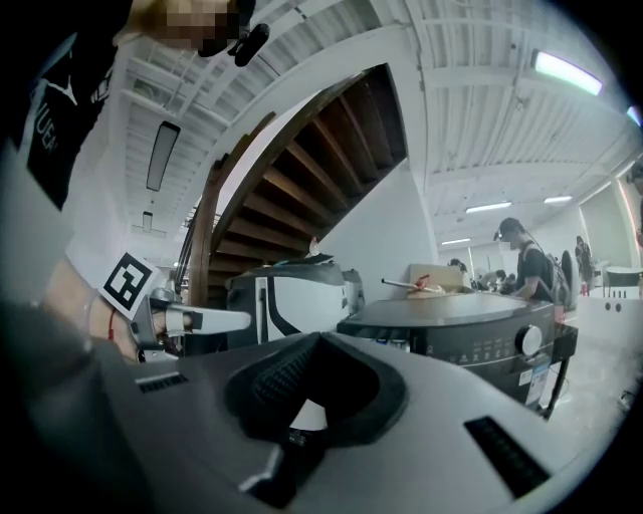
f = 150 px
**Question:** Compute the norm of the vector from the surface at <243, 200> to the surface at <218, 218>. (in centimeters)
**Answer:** Close to 53.6 centimeters.

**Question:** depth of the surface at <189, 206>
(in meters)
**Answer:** Somewhere near 2.075 meters.

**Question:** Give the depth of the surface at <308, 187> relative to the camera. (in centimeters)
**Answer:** Its depth is about 144.2 centimeters.

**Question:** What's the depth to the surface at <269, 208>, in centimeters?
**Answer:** Maybe 133.8 centimeters.

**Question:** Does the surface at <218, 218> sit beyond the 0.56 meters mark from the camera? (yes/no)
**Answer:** yes

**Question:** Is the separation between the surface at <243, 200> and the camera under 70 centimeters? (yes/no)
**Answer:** no

